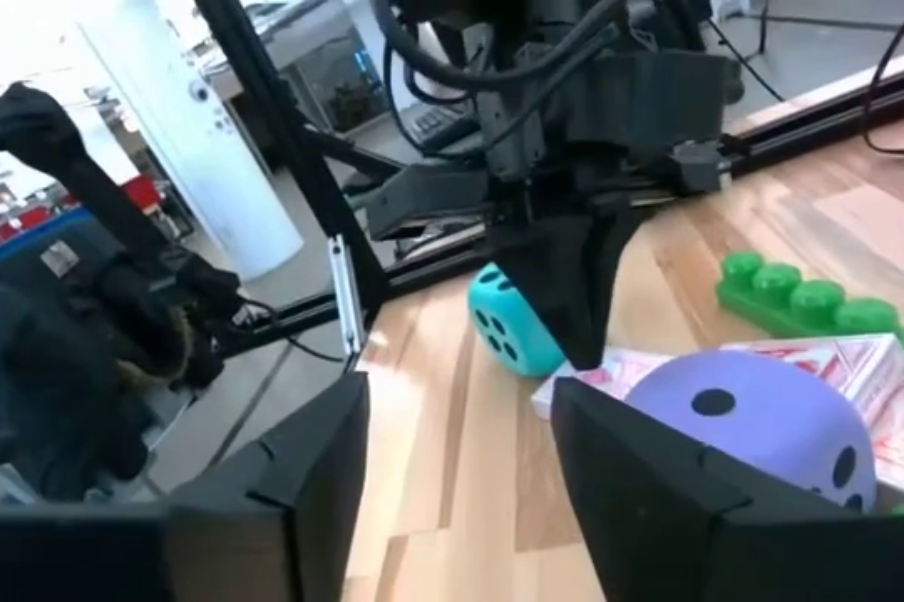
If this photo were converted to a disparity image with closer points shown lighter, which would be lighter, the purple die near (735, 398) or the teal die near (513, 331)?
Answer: The purple die
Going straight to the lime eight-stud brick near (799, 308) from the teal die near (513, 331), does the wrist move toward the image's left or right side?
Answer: Right
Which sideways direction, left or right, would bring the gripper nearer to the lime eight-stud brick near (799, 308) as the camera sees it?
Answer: Right
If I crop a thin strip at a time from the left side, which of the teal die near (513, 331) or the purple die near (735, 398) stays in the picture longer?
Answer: The purple die
